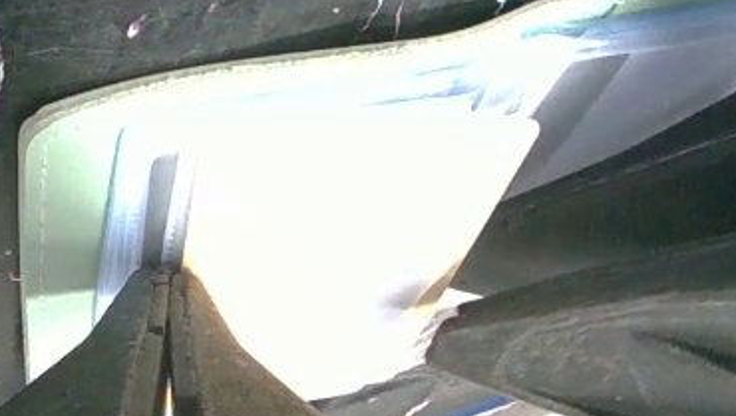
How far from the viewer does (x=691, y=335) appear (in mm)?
156

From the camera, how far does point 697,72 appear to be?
0.585 feet

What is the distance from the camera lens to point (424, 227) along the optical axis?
172mm

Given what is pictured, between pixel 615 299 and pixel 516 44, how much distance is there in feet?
0.146

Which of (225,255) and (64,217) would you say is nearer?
(64,217)

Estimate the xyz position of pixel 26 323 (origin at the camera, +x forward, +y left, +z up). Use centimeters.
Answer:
(14.5, 6.0, -2.1)

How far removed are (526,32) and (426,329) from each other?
86 mm

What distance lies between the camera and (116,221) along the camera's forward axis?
0.126 meters

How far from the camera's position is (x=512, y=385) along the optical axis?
168mm

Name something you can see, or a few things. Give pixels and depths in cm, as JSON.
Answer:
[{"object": "glaring pale card", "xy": [345, 233], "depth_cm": 16.0}]

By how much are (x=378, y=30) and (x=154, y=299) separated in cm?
5.1

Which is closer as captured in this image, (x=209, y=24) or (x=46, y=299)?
(x=209, y=24)

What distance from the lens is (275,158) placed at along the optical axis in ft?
0.434

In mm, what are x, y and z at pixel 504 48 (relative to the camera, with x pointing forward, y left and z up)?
(143, -21, 25)

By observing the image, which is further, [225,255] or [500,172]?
[500,172]

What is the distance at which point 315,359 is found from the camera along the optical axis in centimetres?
19.6

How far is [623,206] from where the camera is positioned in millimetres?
173

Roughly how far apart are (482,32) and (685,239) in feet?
0.192
